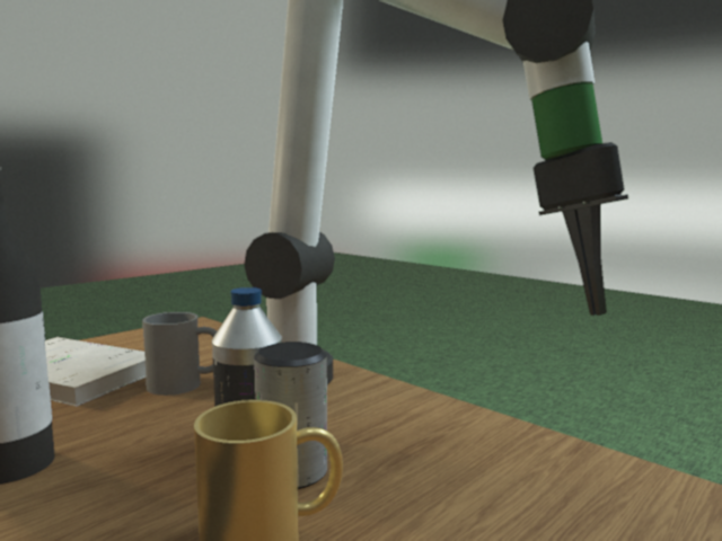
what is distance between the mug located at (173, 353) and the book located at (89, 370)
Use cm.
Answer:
12.6 centimeters.
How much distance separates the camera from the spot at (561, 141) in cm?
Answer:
57.5 centimeters.
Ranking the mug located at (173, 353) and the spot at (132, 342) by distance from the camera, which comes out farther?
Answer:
The spot at (132, 342).
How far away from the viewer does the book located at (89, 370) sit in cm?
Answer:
74.3 centimeters.
